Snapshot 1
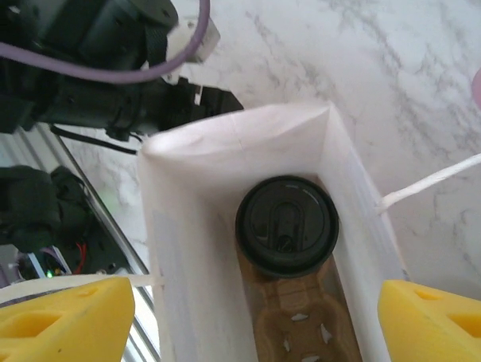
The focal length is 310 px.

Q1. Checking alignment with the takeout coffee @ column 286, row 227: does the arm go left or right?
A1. Right

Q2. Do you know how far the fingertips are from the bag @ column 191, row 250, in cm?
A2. 13.1 cm

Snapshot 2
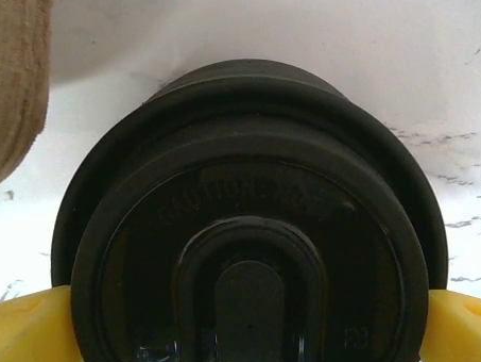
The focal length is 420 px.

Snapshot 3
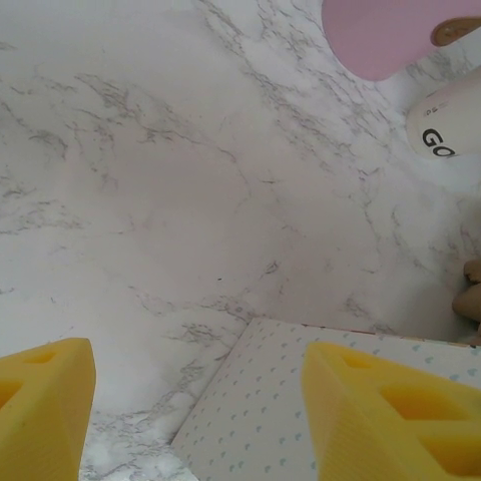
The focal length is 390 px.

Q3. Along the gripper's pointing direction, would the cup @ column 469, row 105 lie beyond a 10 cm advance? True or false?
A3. True

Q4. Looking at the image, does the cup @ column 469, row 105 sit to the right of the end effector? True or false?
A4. True

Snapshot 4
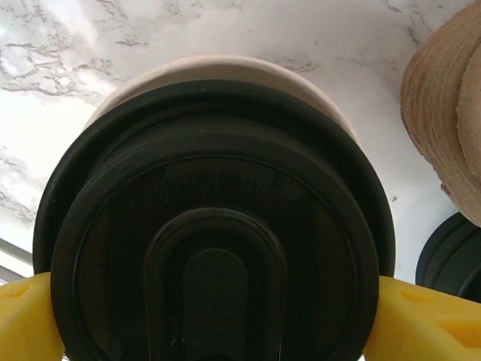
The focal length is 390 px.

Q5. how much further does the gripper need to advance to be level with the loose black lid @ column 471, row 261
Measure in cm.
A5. 8.0 cm

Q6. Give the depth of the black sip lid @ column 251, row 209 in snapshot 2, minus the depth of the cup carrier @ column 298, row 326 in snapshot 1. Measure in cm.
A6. -29.7 cm

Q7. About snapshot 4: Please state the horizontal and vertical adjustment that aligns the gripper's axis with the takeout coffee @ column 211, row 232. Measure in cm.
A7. Left by 0.0 cm and up by 2.2 cm

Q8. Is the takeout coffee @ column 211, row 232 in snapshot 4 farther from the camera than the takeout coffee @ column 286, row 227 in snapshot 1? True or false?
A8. False

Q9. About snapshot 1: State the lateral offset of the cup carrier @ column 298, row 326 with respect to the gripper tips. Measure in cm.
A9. Right by 5.1 cm

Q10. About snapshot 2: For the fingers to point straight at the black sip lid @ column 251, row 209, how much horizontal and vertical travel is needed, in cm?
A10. Left by 0.0 cm and up by 2.9 cm

